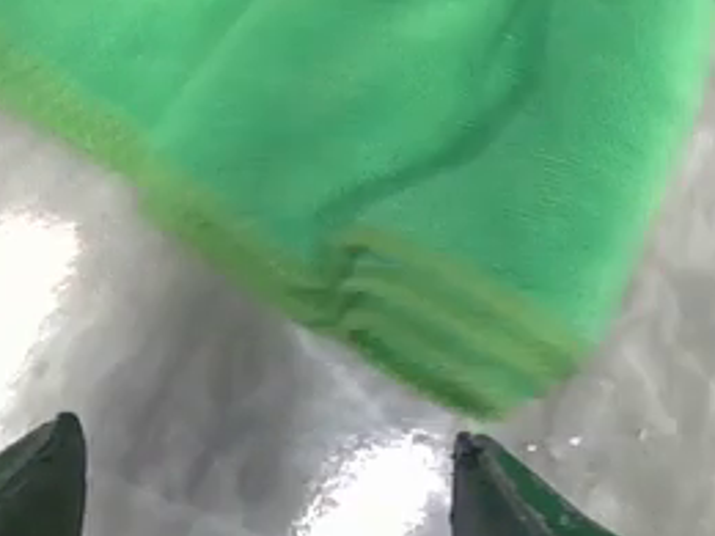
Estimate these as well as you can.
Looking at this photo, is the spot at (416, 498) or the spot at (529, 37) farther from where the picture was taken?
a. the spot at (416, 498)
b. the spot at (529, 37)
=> a
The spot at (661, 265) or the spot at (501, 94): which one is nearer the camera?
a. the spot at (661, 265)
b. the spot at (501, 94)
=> b
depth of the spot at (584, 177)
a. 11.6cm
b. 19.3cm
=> b
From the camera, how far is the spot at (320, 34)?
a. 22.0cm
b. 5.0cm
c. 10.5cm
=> a
